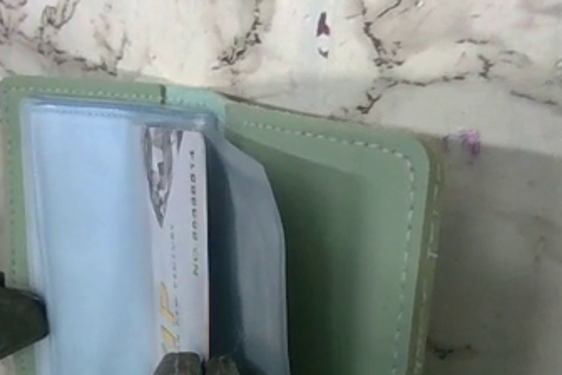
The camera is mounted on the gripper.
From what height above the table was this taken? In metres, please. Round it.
0.11 metres
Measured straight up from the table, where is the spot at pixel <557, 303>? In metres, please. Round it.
0.00 metres
